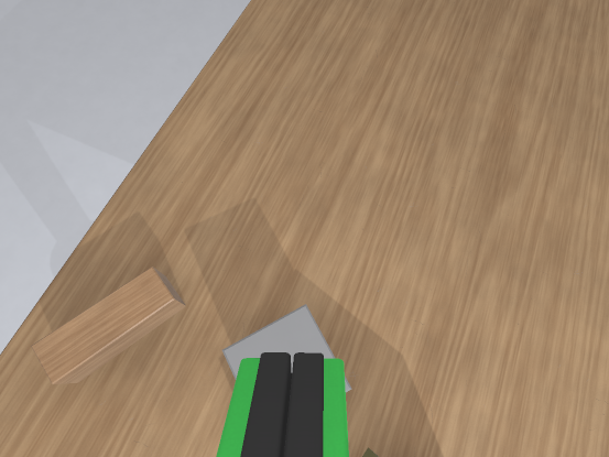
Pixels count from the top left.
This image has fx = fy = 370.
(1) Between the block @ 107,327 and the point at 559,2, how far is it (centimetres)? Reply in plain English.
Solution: It comes to 61 cm.
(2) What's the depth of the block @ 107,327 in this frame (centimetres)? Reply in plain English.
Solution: Roughly 27 cm from the viewpoint.
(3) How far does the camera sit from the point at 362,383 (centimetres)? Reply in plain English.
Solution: Maybe 29 cm.
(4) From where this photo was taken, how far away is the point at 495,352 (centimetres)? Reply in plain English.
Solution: I'd estimate 30 cm.
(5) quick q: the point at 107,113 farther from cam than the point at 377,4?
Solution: yes
